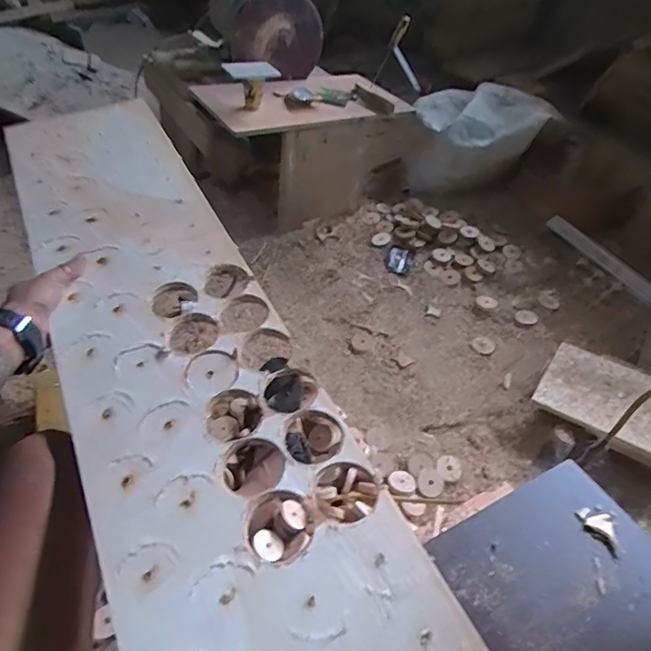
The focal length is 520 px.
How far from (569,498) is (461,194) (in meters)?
1.36

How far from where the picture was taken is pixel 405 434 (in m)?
1.08

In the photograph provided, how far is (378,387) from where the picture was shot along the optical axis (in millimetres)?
1164

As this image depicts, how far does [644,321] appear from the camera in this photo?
4.468 ft

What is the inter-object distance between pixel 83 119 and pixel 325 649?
911 millimetres

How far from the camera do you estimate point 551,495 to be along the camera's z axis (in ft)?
1.65

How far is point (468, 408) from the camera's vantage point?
1148 millimetres

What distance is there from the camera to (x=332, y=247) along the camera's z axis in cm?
151.0

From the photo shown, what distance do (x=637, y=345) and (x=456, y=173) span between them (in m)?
0.75

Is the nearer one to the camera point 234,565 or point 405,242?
point 234,565

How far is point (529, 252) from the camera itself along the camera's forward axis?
1.56m

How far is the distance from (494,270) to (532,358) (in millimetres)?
328

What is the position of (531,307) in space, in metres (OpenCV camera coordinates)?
(0.558, -0.049, 1.412)

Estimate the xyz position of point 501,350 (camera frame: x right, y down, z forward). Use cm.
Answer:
(43.3, 6.1, 128.9)

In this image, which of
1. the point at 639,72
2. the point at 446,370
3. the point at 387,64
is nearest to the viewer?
the point at 446,370

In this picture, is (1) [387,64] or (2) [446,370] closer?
(2) [446,370]

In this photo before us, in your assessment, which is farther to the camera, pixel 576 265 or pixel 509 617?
pixel 576 265

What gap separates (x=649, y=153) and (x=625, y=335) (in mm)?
1136

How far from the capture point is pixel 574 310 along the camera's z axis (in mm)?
1408

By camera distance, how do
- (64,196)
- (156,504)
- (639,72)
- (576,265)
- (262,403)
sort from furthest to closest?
(639,72), (576,265), (64,196), (262,403), (156,504)

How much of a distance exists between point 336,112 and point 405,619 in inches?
53.88

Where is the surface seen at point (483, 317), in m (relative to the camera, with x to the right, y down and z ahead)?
(0.413, -0.022, 1.368)

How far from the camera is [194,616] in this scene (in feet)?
1.26
